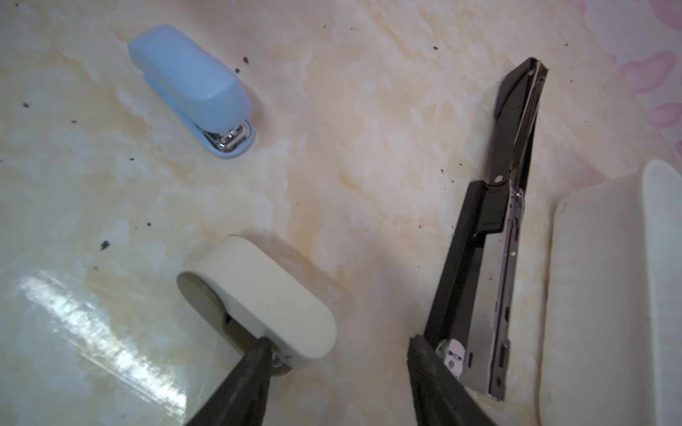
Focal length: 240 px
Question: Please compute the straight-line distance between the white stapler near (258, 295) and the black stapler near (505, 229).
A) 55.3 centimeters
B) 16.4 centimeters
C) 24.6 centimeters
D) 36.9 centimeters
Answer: B)

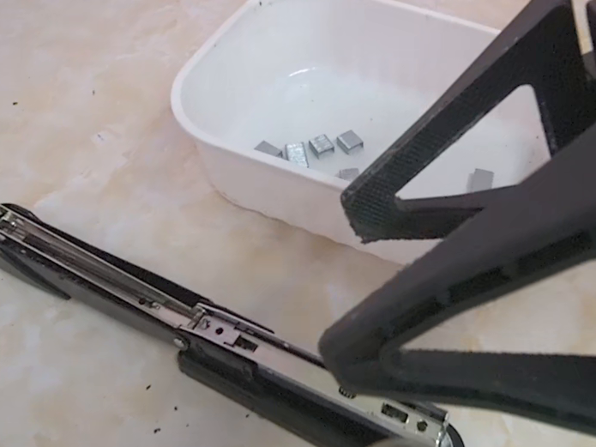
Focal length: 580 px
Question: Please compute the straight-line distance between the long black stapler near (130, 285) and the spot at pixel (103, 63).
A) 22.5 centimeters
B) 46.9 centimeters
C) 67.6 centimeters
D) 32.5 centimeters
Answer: A)

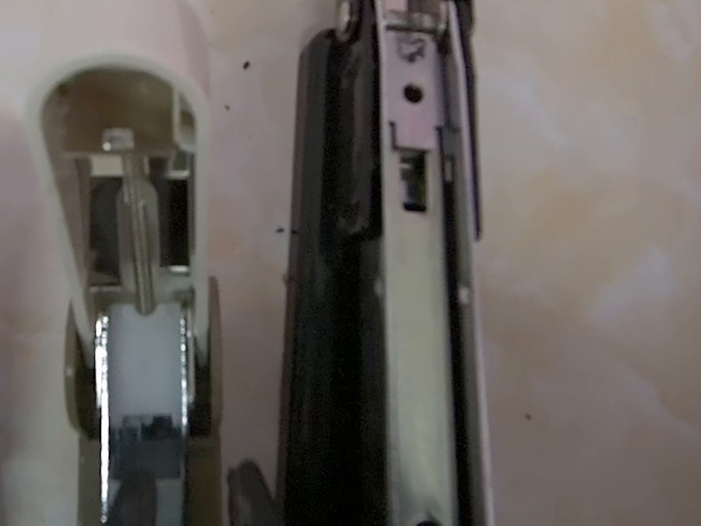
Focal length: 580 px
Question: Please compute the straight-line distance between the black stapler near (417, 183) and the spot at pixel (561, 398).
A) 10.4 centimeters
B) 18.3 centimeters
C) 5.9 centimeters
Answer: C)

